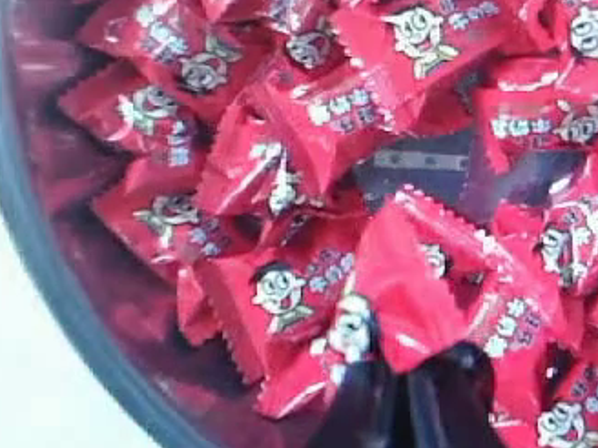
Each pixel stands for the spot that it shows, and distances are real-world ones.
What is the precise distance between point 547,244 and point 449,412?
0.101m

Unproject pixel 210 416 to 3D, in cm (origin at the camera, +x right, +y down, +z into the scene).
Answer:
(-2.0, 4.4, 21.3)

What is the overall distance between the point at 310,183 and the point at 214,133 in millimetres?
29

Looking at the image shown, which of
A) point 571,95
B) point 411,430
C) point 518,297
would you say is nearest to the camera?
point 411,430

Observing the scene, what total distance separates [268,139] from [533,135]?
0.060 m

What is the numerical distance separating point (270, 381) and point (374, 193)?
5.2 cm

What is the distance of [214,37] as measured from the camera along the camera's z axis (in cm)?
20.4

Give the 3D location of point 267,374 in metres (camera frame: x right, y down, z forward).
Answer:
(-0.007, 0.036, 0.221)

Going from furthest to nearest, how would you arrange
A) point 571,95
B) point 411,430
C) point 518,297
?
point 518,297, point 571,95, point 411,430

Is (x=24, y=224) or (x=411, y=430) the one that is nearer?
(x=411, y=430)

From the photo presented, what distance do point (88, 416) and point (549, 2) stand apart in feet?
0.542

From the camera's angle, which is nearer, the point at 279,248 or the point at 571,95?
the point at 571,95

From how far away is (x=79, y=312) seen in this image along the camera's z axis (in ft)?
0.683

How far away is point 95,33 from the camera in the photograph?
0.209m

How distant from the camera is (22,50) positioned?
20.2 cm

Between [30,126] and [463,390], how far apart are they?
0.436 feet

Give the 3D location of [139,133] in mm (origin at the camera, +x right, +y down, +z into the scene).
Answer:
(-36, -21, 210)

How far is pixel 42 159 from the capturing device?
20.7 cm

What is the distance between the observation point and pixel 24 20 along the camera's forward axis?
0.660 feet

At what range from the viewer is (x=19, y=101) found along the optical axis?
0.202m

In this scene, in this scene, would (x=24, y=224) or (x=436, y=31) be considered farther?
(x=24, y=224)

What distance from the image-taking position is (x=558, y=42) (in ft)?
0.608

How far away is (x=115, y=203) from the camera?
21.2cm
